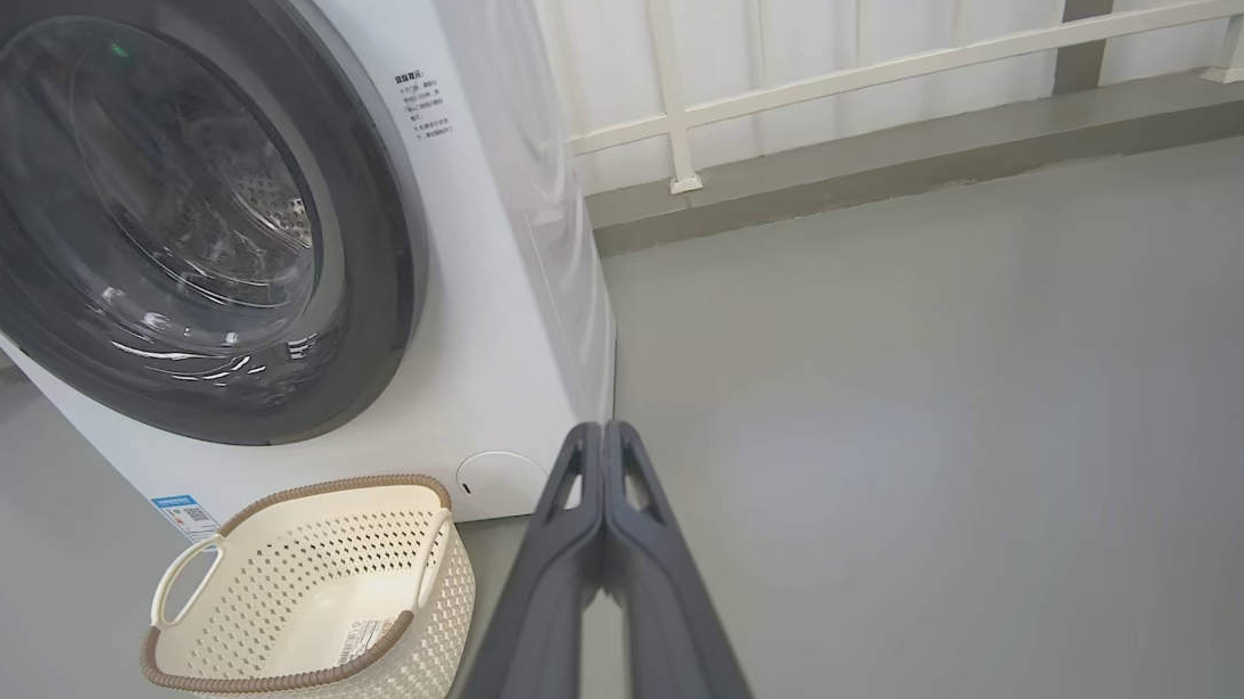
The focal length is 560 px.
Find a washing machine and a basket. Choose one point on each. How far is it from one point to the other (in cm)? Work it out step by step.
Washing machine: at (253, 79), depth: about 37.2 cm
Basket: at (314, 636), depth: about 59.9 cm
Difference in the image plane: about 50.1 cm
Depth difference = 59.9 - 37.2 = 22.7 cm
Straight-line distance = sqrt(difference in the image plane^2 + depth difference^2) = sqrt(50.1^2 + 22.7^2) = 55.0 cm
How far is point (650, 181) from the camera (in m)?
1.220
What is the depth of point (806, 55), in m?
1.069
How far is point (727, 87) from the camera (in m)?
1.097
